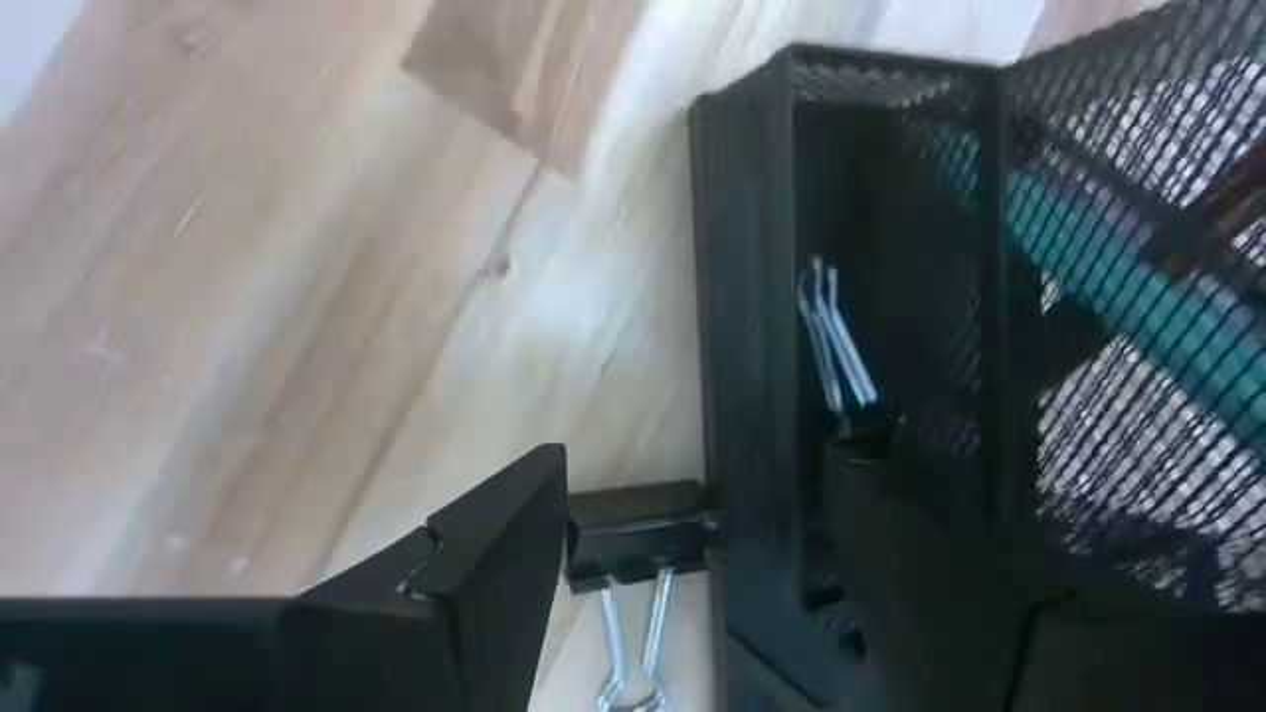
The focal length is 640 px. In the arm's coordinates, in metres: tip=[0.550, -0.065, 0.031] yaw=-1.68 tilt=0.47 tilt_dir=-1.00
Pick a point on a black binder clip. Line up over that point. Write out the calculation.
Black binder clip: pixel (639, 538)
Where the gripper would land: (619, 431)
Offset right in the picture ≈ 0.001 m
Offset up in the picture ≈ -0.022 m
Picture right, in the arm's axes = (cos(yaw), sin(yaw)) = (cos(-1.68), sin(-1.68)) = (-0.109, -0.994)
Picture up, in the arm's axes = (-sin(yaw), cos(yaw)) = (0.994, -0.109)
Move = offset right · picture right + offset up · picture up = 0.001 · (-0.109, -0.994) + (-0.022) · (0.994, -0.109) = (-0.022, 0.001) m
New position = tip + move = (0.550, -0.065) + (-0.022, 0.001) = (0.528, -0.064) m
Length of the move = √((-0.022)² + 0.001²) = 0.022 m
Lined up before moving (within 0.02 m)? 0.022 ≥ 0.02, so no
